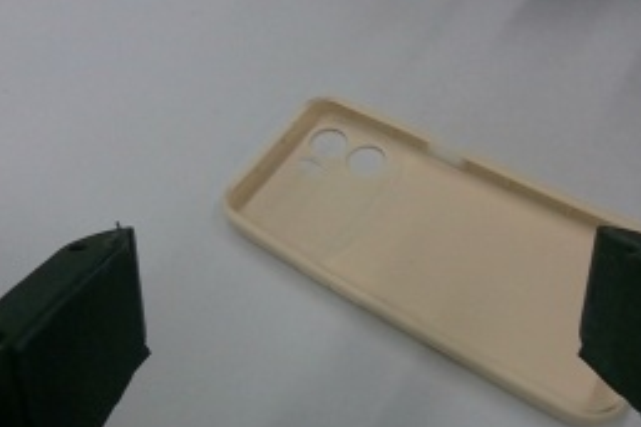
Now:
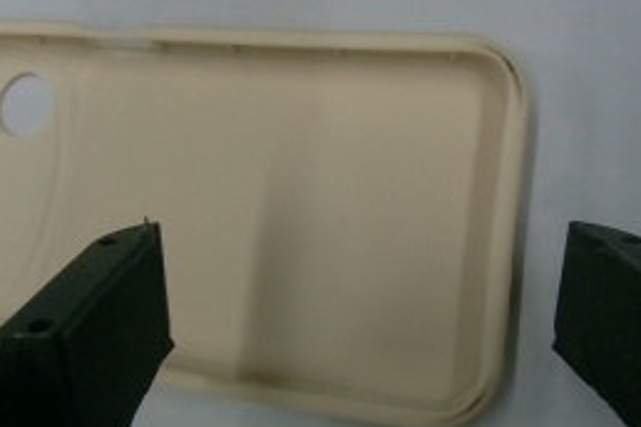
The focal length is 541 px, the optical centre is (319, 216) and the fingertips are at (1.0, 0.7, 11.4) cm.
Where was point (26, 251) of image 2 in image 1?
[334, 232]
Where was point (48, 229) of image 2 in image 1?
[352, 227]
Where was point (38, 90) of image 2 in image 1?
[377, 158]
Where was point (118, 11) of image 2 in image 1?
[445, 140]
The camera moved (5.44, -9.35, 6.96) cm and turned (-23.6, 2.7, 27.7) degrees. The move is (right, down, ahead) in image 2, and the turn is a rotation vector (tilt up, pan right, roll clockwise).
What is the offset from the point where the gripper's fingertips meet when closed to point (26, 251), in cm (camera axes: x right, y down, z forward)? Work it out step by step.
Same point in image 1: (334, 232)
Lens distortion: small
Without the rotation = (334, 232) rotated by (23.6, -2.7, -27.7) degrees = (259, 4)
Parallax in y = 4 - 251 = -247 px
Pixels from centre = 4 - 216 = -212 px
Depth = (focal length · move down - pixels from centre · move ahead) / parallax = (541 · (-9.35) - (-212) · 6.96) / (-247) = (-5058.35 - (-1475.52)) / (-247) = -3582.83 / (-247) = 14.5 cm
Right of the camera = (x - centre x) · depth / focal length = (26 - 319) · 14.5 / 541 = -7.9 cm
Down from the camera = (y - centre y) · depth / focal length = (251 - 216) · 14.5 / 541 = 0.9 cm
From the fingertips = (right, down, depth) - fingertips = (-7.9, 0.9, 14.5) - (1.0, 0.7, 11.4) = (-8.9, 0.2, 3.1) cm
Is that point where the fingertips would close? no
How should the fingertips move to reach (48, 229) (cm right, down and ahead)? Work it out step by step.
Same point in image 1: (352, 227)
Lens distortion: small
Without the rotation = (352, 227) rotated by (23.6, -2.7, -27.7) degrees = (274, -10)
Parallax in y = -10 - 229 = -239 px
Pixels from centre = -10 - 216 = -226 px
Depth = (focal length · move down - pixels from centre · move ahead) / parallax = (541 · (-9.35) - (-226) · 6.96) / (-239) = (-5058.35 - (-1572.96)) / (-239) = -3485.39 / (-239) = 14.6 cm
Right of the camera = (x - centre x) · depth / focal length = (48 - 319) · 14.6 / 541 = -7.3 cm
Down from the camera = (y - centre y) · depth / focal length = (229 - 216) · 14.6 / 541 = 0.4 cm
From the fingertips = (right, down, depth) - fingertips = (-7.3, 0.4, 14.6) - (1.0, 0.7, 11.4) = (-8.3, -0.3, 3.2) cm
Is that point where the fingertips would close? no
